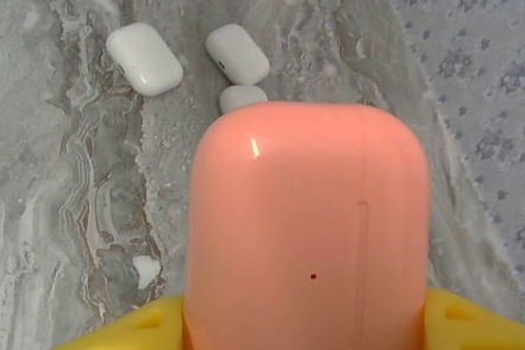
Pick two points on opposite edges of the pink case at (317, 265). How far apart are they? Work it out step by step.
Real size: about 4.1 cm
Edges: (189, 261), (425, 270)
Size in pixels = sqrt((425 - 189)^2 + (270 - 261)^2) = 236 px
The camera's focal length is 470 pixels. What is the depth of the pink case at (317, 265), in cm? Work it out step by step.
Distance = focal length * real size / size in pixels = 470 * 4.1 / 236 = 8.2 cm
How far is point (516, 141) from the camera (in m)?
0.549
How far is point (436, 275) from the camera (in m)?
0.467
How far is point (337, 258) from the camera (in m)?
0.077
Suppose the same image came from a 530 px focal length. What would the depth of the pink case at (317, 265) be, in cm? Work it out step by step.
Distance = focal length * real size / size in pixels = 530 * 4.1 / 236 = 9.2 cm
